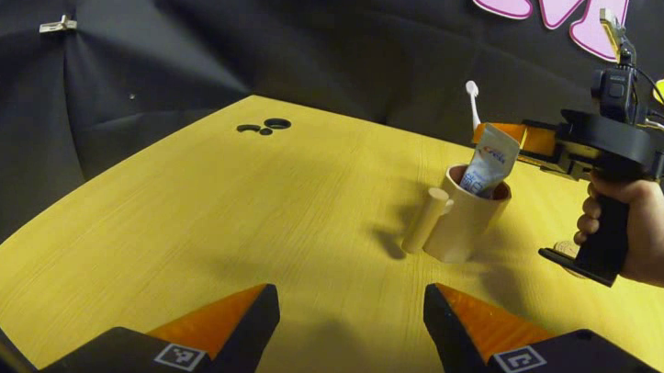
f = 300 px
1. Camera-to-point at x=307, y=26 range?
20.9 inches.
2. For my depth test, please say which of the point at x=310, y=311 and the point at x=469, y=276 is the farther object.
The point at x=469, y=276.
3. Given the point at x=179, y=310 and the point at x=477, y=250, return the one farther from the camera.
The point at x=477, y=250.
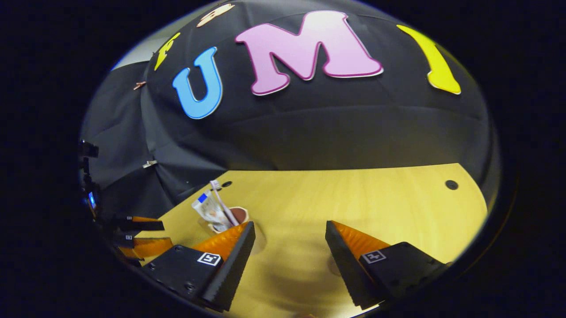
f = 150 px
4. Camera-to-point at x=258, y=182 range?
19.7 inches.
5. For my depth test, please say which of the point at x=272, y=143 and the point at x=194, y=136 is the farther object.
The point at x=194, y=136.
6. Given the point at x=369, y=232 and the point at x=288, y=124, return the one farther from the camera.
The point at x=288, y=124.
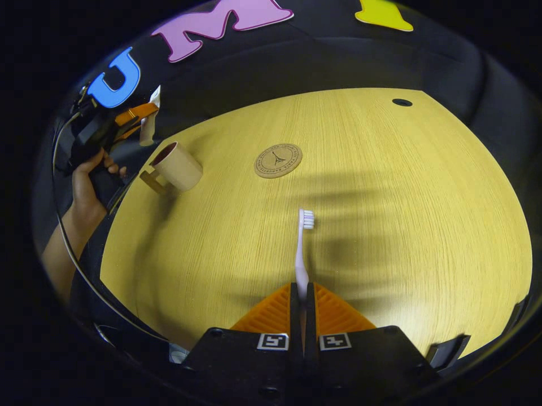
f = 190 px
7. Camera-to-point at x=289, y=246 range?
8.9 inches.
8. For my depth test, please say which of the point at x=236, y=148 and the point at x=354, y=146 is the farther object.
The point at x=236, y=148.
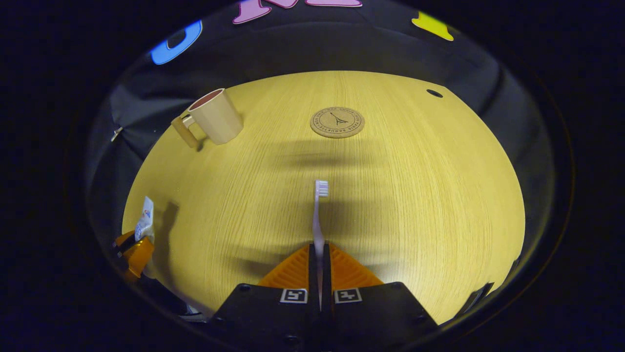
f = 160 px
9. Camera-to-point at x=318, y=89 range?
12.8 inches.
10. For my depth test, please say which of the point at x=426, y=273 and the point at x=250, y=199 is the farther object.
The point at x=250, y=199.
